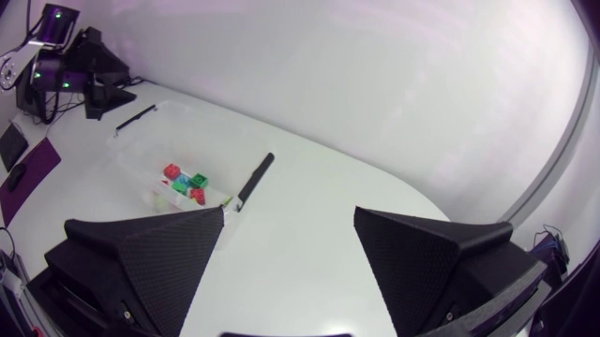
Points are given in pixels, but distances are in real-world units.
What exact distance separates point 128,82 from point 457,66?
4.250 ft

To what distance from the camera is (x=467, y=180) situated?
60.0 centimetres

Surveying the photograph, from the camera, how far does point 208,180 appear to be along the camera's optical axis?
0.474 m

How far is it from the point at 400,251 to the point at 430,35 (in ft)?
2.004

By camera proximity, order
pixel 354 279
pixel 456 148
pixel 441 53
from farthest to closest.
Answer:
pixel 456 148 > pixel 441 53 > pixel 354 279

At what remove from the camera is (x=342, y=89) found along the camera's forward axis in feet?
1.976

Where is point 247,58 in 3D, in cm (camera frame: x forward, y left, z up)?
(63.6, 14.3, 32.6)

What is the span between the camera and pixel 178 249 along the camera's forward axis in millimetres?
60

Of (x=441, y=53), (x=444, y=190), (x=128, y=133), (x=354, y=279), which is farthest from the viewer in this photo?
(x=444, y=190)

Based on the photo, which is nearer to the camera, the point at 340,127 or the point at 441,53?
the point at 441,53

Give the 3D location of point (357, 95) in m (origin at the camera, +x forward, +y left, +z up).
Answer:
(0.598, -0.197, 0.185)

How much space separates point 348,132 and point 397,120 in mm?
166

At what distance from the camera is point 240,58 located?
643 millimetres

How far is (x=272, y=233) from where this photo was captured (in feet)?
1.411

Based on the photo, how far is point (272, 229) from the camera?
43.7 cm

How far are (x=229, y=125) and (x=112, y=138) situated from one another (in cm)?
23.3

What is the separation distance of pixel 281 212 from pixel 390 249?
42.1 cm

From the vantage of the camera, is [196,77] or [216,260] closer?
[216,260]

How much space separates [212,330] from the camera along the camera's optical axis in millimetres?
249

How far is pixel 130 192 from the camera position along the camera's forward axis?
400mm

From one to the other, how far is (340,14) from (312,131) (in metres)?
0.392

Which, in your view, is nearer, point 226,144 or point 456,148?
point 226,144

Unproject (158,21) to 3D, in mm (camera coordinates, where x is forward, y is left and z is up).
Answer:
(628, 557, 575)
